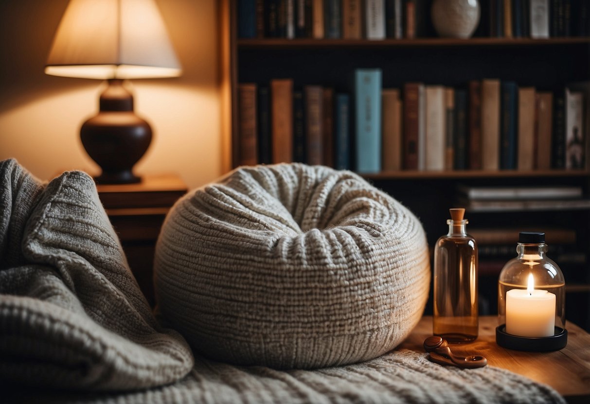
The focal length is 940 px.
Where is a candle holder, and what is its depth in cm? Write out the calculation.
Position in the image: (531, 298)
Opposite edges: (531, 232), (532, 350)
Apparent size = √((532 − 531)² + (350 − 232)²) = 118 px
True size ≈ 18.9 cm
Depth = focal length × true size / apparent size = 940 × 18.9 / 118 = 150.6 cm
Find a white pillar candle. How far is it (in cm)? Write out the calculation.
Position in the image: (530, 311)
Opposite edges: (520, 289), (541, 336)
Apparent size = √((541 − 520)² + (336 − 289)²) = 51 px
True size ≈ 8.2 cm
Depth = focal length × true size / apparent size = 940 × 8.2 / 51 = 151.1 cm
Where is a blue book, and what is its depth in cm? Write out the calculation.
Position in the image: (368, 119)
Opposite edges: (367, 69), (368, 171)
Apparent size = √((368 − 367)² + (171 − 69)²) = 102 px
True size ≈ 23.0 cm
Depth = focal length × true size / apparent size = 940 × 23.0 / 102 = 212.0 cm
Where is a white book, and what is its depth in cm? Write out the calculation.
Position in the image: (421, 127)
Opposite edges: (421, 84), (421, 170)
Apparent size = 170 − 84 = 86 px
True size ≈ 19.7 cm
Depth = focal length × true size / apparent size = 940 × 19.7 / 86 = 215.3 cm
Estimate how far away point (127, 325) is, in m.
1.392
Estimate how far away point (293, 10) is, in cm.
207.0
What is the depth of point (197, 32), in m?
2.187
